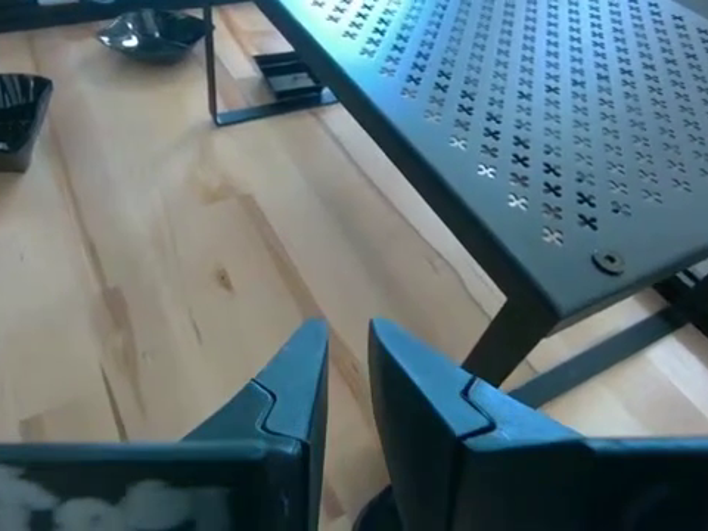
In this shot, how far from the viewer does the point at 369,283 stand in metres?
0.32

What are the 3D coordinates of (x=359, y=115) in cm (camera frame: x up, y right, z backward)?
(5.9, 0.2, -19.0)

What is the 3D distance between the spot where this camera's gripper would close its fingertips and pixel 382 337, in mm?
17

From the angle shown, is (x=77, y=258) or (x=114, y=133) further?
(x=114, y=133)

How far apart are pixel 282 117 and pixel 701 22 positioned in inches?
11.46

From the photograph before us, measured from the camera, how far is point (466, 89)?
0.20 metres

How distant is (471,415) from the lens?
0.07 meters

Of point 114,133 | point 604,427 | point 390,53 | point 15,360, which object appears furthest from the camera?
point 114,133

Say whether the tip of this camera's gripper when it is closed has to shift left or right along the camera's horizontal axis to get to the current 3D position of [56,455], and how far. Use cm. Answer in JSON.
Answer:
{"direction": "left", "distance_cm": 2.2}

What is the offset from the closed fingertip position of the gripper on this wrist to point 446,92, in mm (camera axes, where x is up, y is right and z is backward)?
(87, 36, -85)

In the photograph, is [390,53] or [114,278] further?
[114,278]

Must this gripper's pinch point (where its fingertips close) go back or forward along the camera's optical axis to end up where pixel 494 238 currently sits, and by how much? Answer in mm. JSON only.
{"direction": "forward", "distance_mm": 39}

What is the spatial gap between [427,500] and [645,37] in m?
0.27

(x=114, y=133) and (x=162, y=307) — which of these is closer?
(x=162, y=307)

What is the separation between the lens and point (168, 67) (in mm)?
444

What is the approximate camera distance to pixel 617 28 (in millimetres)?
255

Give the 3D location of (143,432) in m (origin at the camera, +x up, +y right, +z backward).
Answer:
(-0.086, -0.108, -0.239)

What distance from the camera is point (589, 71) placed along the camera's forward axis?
0.724 ft

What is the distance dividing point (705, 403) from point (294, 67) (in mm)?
414

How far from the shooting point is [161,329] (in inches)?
10.87

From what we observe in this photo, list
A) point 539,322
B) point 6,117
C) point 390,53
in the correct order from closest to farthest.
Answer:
1. point 539,322
2. point 390,53
3. point 6,117

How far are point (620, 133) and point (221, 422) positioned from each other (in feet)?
0.63

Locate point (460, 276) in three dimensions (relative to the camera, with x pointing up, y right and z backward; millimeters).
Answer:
(-8, 73, -340)

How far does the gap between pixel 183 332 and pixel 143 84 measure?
0.27 m

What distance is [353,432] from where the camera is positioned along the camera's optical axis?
0.26 metres

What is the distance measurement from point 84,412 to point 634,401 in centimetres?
31.3

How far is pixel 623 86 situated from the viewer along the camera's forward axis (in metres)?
0.22
